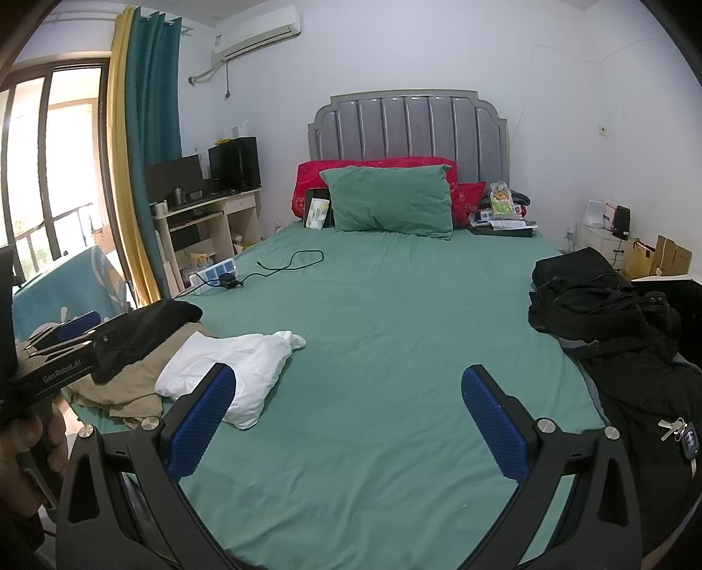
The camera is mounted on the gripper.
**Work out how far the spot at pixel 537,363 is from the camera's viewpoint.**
420 millimeters

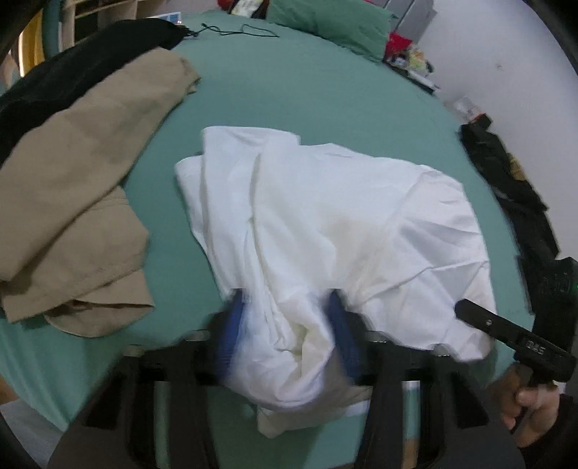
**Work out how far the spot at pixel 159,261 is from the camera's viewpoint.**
121 millimeters

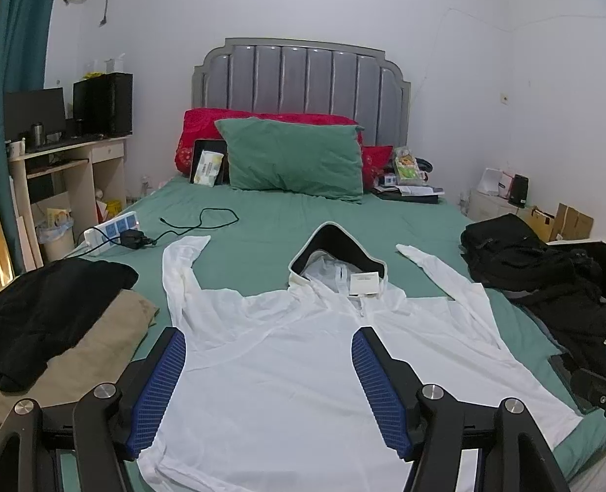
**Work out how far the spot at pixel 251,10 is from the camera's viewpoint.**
1549 millimeters

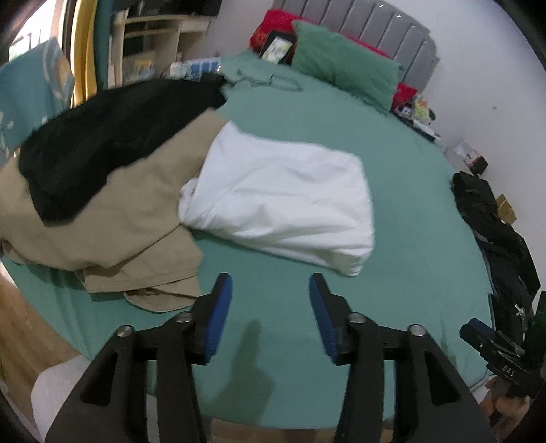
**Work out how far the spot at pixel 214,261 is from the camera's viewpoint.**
214 millimeters

